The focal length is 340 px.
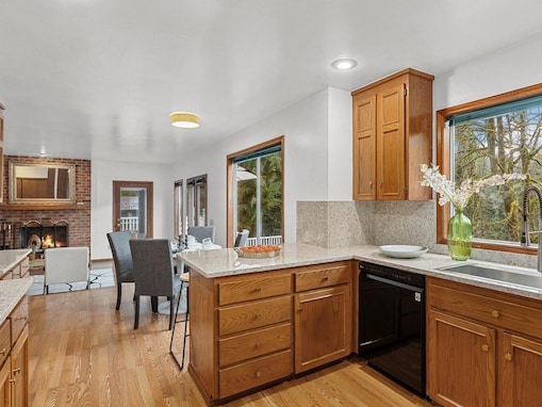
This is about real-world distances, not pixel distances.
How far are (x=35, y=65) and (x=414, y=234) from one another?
11.1 feet

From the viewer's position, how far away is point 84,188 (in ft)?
27.5

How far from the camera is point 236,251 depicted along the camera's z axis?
2.89 metres

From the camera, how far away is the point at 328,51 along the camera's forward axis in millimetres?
2406

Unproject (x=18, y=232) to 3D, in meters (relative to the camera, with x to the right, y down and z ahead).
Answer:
(-5.46, 0.64, 7.88)

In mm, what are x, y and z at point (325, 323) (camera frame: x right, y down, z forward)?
(427, 930, 2600)

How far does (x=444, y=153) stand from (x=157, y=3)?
2.32 m

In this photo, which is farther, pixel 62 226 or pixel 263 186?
pixel 62 226

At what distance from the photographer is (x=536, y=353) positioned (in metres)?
1.57

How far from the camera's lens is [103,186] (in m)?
8.56

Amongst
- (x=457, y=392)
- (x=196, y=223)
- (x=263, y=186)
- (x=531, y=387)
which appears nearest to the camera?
(x=531, y=387)

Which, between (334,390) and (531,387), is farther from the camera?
(334,390)

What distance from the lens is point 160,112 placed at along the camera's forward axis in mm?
4092

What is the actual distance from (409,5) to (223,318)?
214 centimetres

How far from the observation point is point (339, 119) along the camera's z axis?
10.5 feet

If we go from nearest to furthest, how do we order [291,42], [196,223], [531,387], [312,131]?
[531,387] → [291,42] → [312,131] → [196,223]

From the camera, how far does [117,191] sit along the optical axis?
879 cm

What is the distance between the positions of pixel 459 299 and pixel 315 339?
1100 mm

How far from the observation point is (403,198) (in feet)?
8.93

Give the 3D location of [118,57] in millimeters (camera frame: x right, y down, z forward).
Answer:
(-1095, -1062, 2578)

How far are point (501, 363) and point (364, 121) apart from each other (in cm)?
215

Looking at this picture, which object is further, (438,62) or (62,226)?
(62,226)

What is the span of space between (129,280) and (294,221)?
2243 millimetres
